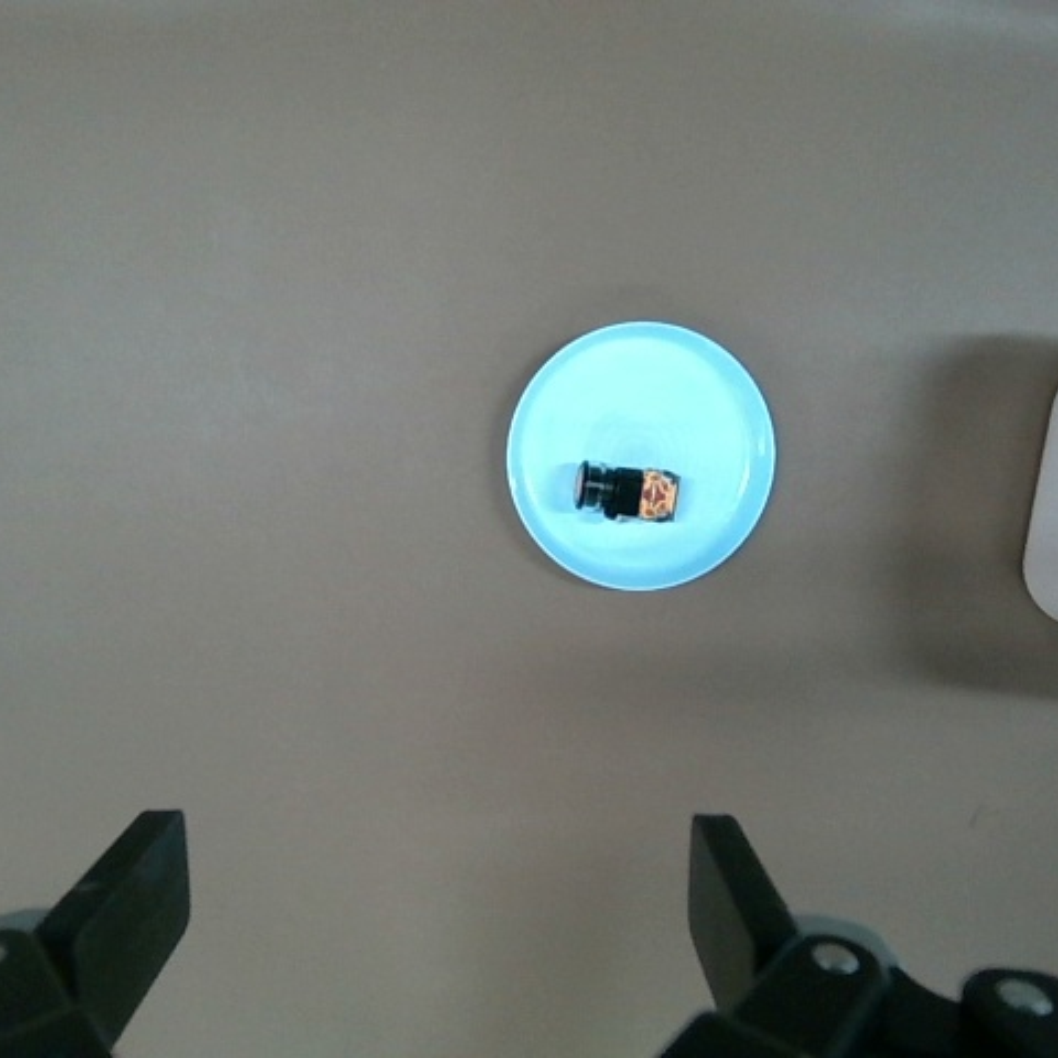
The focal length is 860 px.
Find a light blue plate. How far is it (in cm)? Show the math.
Position in the image: (633, 395)
Edge pixels: (641, 322), (641, 589)
Size in the image = 589 - 322 = 267 px
Real size ~ 18.6 cm
Distance = focal length * real size / size in the image = 860 * 18.6 / 267 = 59.9 cm
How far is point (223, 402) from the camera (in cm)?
60.9
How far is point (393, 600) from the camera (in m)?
0.622
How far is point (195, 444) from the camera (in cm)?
61.2
